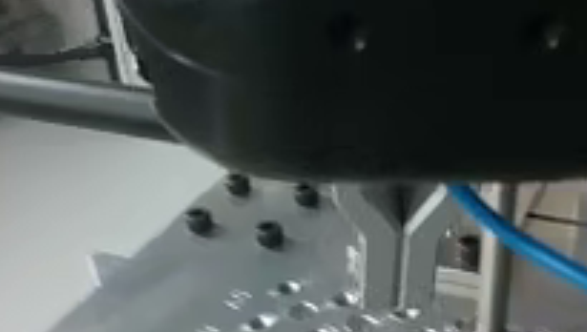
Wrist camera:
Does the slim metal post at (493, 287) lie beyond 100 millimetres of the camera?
Yes
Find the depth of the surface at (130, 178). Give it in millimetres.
1848 millimetres
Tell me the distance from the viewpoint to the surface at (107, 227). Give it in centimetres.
168.8 centimetres
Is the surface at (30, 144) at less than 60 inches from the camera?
No
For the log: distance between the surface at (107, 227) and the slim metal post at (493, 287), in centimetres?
151.7 centimetres
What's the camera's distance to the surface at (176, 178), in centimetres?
183.1 centimetres
